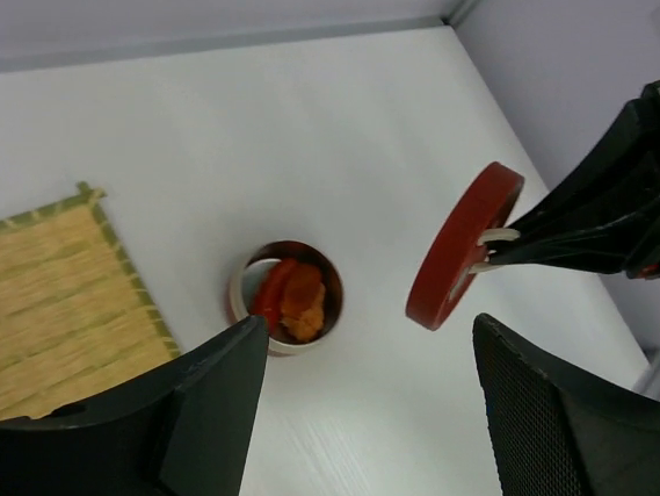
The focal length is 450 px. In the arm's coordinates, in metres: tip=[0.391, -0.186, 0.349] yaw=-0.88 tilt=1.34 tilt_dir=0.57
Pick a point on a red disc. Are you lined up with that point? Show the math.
Red disc: pixel (443, 279)
Spot straight below the gripper: (202, 422)
Error right in the image ≈ 0.078 m
Error up in the image ≈ 0.055 m
Image right, in the arm's axes = (cos(yaw), sin(yaw)) = (cos(-0.88), sin(-0.88)) = (0.637, -0.771)
Image up, in the arm's axes = (-sin(yaw), cos(yaw)) = (0.771, 0.637)
Move = error right × image right + error up × image up = 0.078 × (0.637, -0.771) + 0.055 × (0.771, 0.637) = (0.092, -0.025) m
Target = tip + move = (0.391, -0.186) + (0.092, -0.025) = (0.483, -0.211) m
Length of the move = √(0.092² + (-0.025)²) = 0.095 m
Lined up (within 0.02 m)? 0.095 ≥ 0.02, so no
